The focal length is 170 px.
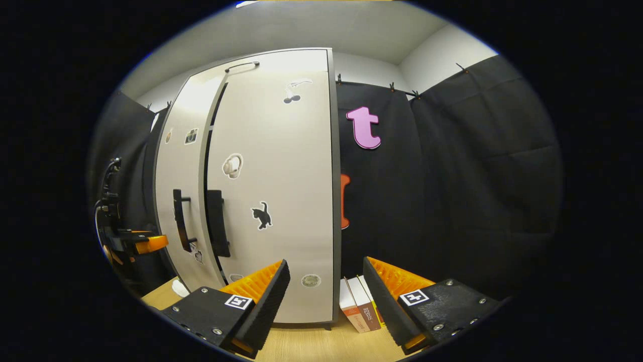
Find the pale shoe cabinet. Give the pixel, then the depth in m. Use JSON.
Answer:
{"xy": [281, 166], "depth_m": 0.274}

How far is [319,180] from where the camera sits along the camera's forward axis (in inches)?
11.19

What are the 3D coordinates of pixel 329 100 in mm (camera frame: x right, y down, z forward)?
(15, -204, 298)

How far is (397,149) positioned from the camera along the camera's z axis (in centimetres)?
74.2

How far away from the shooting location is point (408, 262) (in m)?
0.700

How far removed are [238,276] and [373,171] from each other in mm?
691

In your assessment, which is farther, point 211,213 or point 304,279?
point 304,279

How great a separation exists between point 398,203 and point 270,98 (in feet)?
2.364

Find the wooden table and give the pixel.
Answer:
[306, 347]

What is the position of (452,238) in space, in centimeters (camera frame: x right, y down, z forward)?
(63.8, 29.6, 55.4)

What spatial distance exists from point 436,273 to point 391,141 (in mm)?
853

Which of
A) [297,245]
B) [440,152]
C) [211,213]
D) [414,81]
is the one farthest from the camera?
[414,81]

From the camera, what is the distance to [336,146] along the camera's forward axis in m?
0.294

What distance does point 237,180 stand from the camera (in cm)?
26.1

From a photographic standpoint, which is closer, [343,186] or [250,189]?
[250,189]

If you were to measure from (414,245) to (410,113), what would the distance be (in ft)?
2.813

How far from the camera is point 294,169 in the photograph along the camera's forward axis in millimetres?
278

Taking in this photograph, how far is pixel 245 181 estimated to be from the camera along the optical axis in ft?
0.863

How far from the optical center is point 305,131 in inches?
11.22
